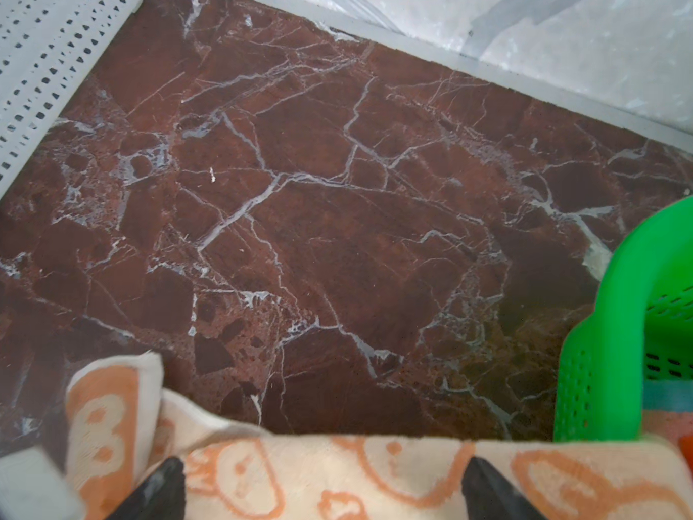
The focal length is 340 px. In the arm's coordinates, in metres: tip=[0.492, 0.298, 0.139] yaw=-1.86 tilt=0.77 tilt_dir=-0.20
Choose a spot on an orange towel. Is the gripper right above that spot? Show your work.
Orange towel: at (372, 497)
Spot straight below the gripper: (329, 440)
Offset right in the picture ≈ 0.019 m
Offset up in the picture ≈ -0.021 m
Picture right, in the arm's axes = (cos(yaw), sin(yaw)) = (cos(-1.86), sin(-1.86)) = (-0.285, -0.958)
Picture up, in the arm's axes = (-sin(yaw), cos(yaw)) = (0.958, -0.285)
Move = offset right × picture right + offset up × picture up = 0.019 × (-0.285, -0.958) + (-0.021) × (0.958, -0.285) = (-0.026, -0.012) m
Target = tip + move = (0.492, 0.298) + (-0.026, -0.012) = (0.466, 0.286) m
Distance to move = √((-0.026)² + (-0.012)²) = 0.029 m
Lined up (within 0.02 m)? 0.029 ≥ 0.02, so no
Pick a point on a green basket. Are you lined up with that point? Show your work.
Green basket: at (688, 235)
Spot straight below the gripper: (329, 440)
Offset right in the picture ≈ 0.144 m
Offset up in the picture ≈ 0.074 m
Picture right, in the arm's axes = (cos(yaw), sin(yaw)) = (cos(-1.86), sin(-1.86)) = (-0.285, -0.958)
Picture up, in the arm's axes = (-sin(yaw), cos(yaw)) = (0.958, -0.285)
Move = offset right × picture right + offset up × picture up = 0.144 × (-0.285, -0.958) + 0.074 × (0.958, -0.285) = (0.030, -0.159) m
Target = tip + move = (0.492, 0.298) + (0.030, -0.159) = (0.522, 0.139) m
Distance to move = √(0.030² + (-0.159)²) = 0.162 m
Lined up (within 0.02 m)? 0.162 ≥ 0.02, so no
